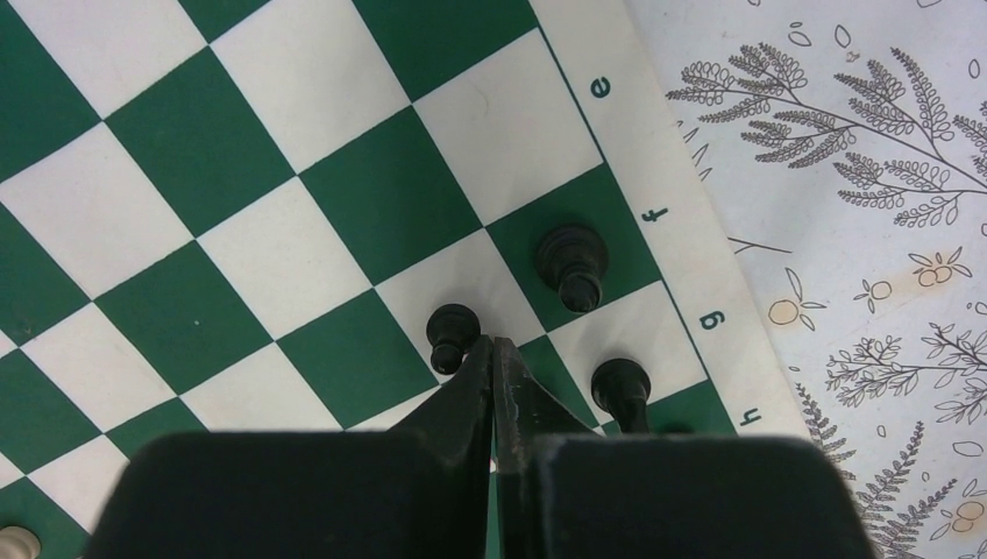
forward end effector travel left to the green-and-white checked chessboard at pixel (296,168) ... 2.9 cm
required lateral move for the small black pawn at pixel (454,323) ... left
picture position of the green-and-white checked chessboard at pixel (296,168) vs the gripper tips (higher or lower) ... higher
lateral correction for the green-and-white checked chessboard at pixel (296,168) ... left
